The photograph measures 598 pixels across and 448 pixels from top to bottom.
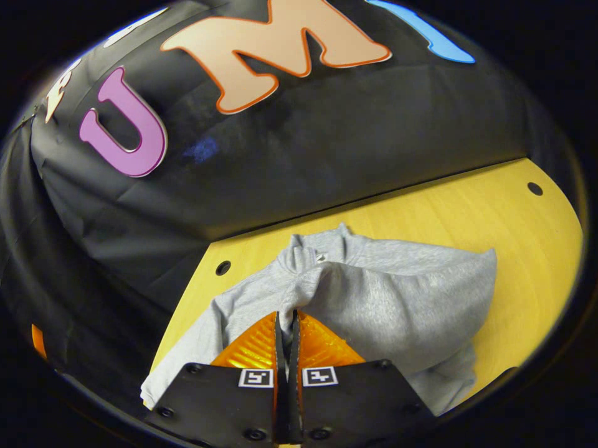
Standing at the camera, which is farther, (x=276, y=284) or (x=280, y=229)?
(x=280, y=229)

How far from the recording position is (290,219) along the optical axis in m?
0.572

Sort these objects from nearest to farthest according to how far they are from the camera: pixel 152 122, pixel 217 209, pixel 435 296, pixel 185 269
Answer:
pixel 435 296 < pixel 152 122 < pixel 217 209 < pixel 185 269

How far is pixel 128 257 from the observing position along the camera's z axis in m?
0.485

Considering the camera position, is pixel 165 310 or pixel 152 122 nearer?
pixel 152 122

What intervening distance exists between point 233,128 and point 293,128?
121 millimetres

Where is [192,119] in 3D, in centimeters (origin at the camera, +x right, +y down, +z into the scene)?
(-21.7, -25.1, 31.9)

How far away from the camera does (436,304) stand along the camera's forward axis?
7.43 inches

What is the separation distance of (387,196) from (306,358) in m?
0.475

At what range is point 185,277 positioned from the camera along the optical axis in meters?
0.633

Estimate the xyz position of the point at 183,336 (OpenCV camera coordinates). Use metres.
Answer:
(-0.274, 0.307, 0.349)

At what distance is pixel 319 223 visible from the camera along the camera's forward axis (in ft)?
1.658

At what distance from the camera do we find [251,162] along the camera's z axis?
1.342 ft

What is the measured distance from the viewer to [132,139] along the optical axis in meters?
0.308

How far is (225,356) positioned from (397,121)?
1.532 feet

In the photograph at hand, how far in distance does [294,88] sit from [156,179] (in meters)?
0.406

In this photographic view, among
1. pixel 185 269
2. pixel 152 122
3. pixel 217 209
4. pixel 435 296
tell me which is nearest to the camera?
pixel 435 296

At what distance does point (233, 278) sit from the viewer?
0.483 meters

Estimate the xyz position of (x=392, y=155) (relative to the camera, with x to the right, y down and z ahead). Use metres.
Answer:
(0.207, -0.169, 0.382)

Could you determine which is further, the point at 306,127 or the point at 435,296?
the point at 306,127

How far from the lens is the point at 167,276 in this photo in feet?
1.967

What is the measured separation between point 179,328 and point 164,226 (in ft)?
1.112

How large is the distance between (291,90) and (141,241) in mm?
615
